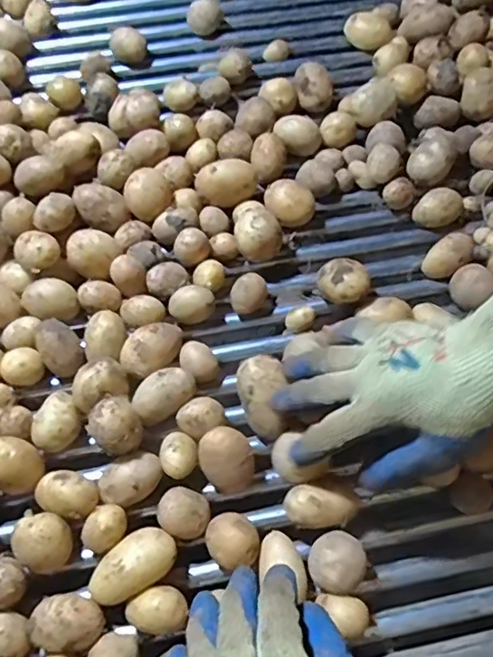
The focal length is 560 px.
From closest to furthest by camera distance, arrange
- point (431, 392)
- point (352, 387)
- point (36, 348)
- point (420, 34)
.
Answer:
point (431, 392) < point (352, 387) < point (36, 348) < point (420, 34)

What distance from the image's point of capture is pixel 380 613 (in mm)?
433

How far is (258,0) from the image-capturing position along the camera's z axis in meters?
0.780

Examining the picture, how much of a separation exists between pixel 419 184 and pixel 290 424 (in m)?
0.320

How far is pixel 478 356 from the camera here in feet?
1.170

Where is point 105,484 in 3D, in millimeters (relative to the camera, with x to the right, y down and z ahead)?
(-114, 126, 453)

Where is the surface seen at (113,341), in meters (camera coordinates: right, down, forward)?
(-0.118, 0.012, 0.498)

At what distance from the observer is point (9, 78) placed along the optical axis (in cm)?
65.7

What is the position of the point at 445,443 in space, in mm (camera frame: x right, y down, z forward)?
(131, 76, 369)

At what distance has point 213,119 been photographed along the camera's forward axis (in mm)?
626

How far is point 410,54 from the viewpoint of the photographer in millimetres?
677

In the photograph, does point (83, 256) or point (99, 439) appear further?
point (83, 256)

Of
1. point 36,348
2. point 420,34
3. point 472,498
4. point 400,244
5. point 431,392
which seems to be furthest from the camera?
point 420,34

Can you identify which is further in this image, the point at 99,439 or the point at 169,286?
the point at 169,286

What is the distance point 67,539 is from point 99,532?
0.029 metres

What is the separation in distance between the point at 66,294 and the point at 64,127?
0.715ft

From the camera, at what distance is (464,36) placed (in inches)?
25.56

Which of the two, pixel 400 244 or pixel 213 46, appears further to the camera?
pixel 213 46

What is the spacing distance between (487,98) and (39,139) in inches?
19.16

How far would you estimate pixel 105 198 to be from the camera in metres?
0.565

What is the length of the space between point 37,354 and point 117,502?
154 mm

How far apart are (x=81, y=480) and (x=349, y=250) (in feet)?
1.124

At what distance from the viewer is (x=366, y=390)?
38.7 centimetres
